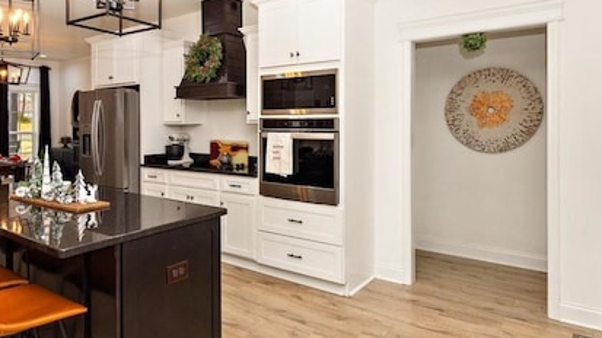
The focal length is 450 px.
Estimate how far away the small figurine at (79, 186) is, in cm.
249.4
